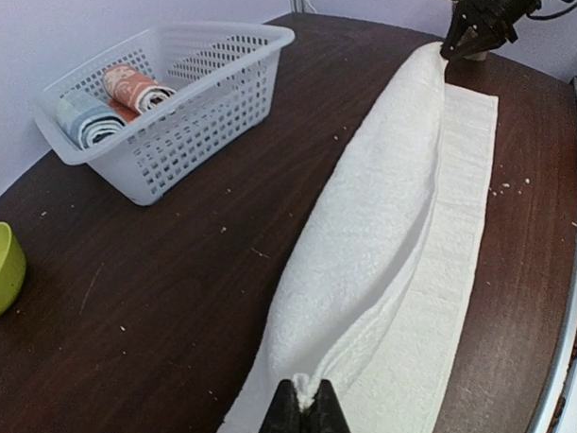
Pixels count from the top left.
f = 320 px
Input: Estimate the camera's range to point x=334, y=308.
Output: ~16.5 cm
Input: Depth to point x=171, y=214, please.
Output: ~29.7 cm
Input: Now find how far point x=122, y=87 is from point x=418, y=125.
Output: ~37.7 cm
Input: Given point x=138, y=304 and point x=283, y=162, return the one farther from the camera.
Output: point x=283, y=162
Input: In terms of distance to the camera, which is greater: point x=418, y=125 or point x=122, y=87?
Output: point x=122, y=87
